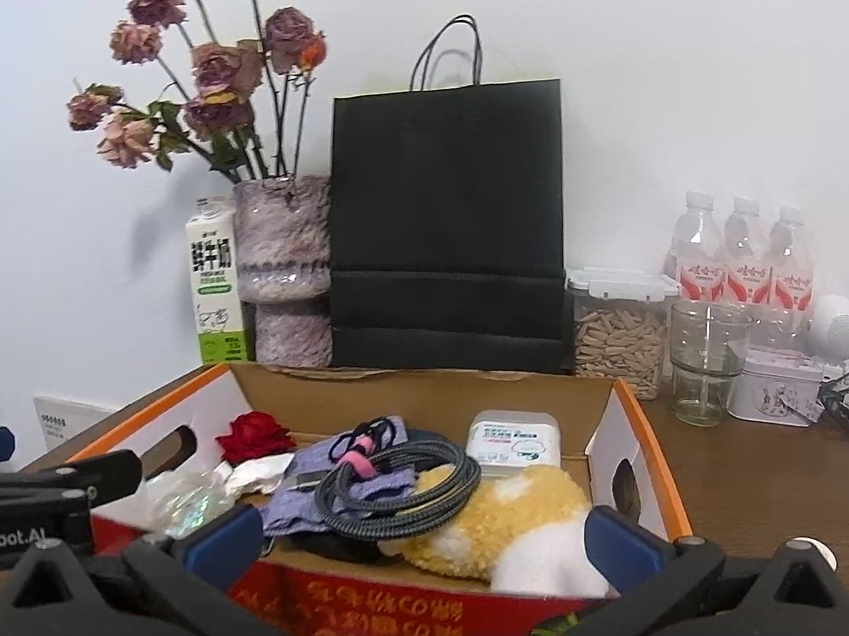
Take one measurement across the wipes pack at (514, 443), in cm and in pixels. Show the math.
Real span ≈ 6.2 cm
Edge pixels: (466, 443), (559, 443)
Span in the image = 559 - 466 = 93 px
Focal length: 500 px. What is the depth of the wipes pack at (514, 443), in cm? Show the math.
Depth = focal length × real span / span in the image = 500 × 6.2 / 93 = 33.3 cm
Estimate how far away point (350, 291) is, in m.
0.531
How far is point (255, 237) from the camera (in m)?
0.527
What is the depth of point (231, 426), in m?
0.370
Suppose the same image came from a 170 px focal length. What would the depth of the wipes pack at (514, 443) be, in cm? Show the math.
Depth = focal length × real span / span in the image = 170 × 6.2 / 93 = 11.3 cm
